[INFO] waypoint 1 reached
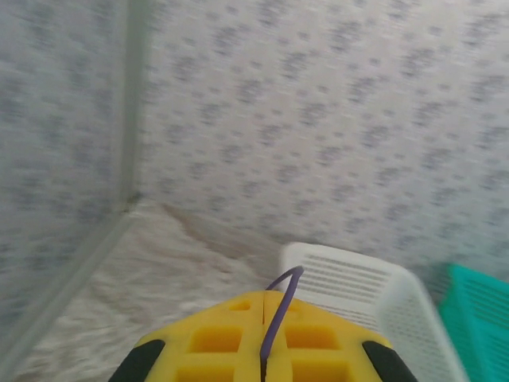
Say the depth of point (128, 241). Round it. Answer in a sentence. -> It's 23 inches away.
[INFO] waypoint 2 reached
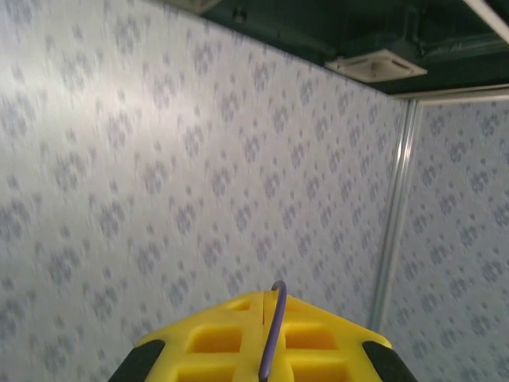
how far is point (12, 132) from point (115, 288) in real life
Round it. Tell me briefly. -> roughly 10 inches
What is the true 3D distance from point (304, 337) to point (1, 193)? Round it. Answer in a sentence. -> It comes to 17 inches.
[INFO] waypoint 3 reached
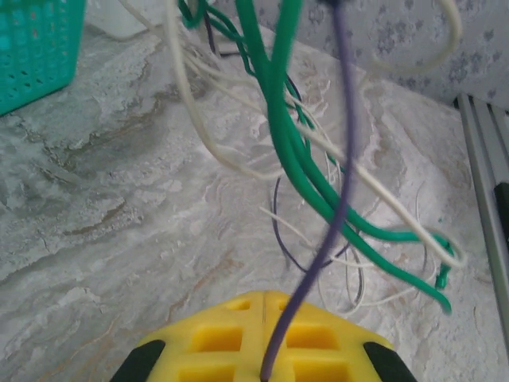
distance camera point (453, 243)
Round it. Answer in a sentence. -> Its depth is about 10 inches.
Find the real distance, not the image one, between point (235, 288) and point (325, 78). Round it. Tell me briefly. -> Around 12 inches.
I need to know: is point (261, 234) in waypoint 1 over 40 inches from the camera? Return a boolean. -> False
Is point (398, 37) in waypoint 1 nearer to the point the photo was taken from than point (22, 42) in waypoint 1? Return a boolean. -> False
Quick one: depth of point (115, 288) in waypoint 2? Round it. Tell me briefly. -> Depth: 19 inches.
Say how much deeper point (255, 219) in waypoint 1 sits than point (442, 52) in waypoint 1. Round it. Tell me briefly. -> 9 inches.
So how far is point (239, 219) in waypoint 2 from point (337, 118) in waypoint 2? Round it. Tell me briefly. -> roughly 13 inches
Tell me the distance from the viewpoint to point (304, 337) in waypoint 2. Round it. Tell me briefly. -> Maybe 3 inches.
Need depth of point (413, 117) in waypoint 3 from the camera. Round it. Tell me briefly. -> Approximately 15 inches.
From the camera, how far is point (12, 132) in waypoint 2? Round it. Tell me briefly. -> About 15 inches.
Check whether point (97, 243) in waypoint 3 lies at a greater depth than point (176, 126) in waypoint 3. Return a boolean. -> False
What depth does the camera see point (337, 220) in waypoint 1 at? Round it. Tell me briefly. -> About 26 inches from the camera.
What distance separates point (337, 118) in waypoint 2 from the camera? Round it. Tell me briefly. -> About 28 inches.
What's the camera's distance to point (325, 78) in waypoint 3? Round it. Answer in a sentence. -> It's about 15 inches away.
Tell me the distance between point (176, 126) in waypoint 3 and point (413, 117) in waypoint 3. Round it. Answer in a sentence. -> It comes to 11 inches.
